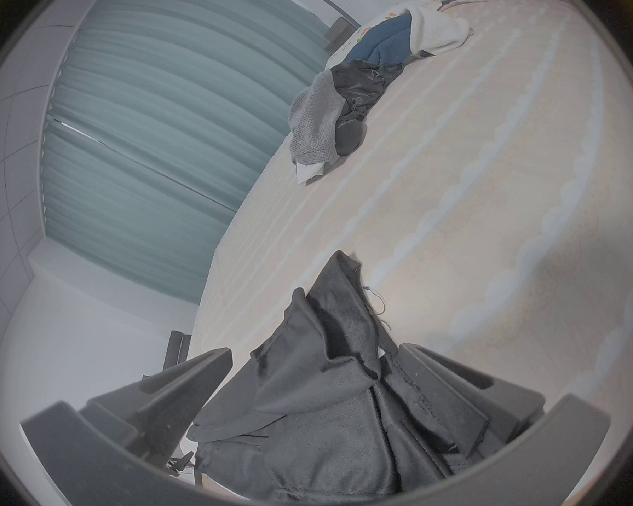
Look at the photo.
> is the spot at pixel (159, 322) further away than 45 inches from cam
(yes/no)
yes
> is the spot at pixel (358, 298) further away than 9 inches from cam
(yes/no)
no
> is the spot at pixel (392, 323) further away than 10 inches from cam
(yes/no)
no
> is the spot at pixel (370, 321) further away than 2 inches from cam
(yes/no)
yes
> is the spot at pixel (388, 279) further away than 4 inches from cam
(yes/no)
yes
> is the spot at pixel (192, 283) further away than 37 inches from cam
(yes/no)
yes
